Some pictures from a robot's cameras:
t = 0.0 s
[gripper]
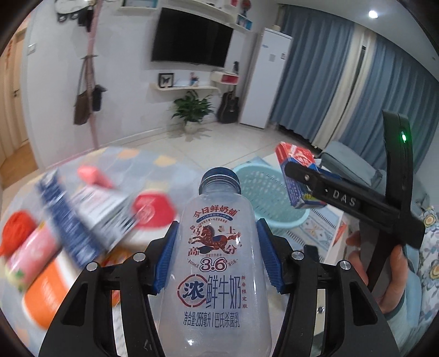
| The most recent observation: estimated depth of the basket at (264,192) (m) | 0.63 |
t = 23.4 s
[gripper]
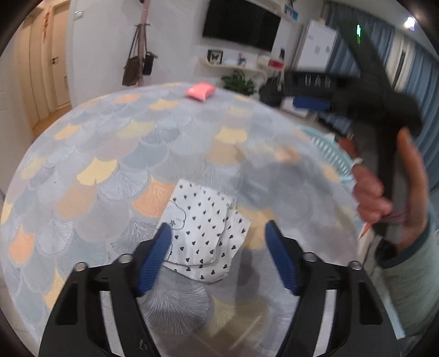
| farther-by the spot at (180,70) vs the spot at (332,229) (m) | 1.30 |
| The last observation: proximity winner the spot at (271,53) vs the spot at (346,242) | spot at (346,242) |
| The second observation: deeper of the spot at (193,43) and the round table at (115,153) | spot at (193,43) |
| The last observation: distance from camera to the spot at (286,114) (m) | 2.40 |
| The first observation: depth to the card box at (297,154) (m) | 0.21 |
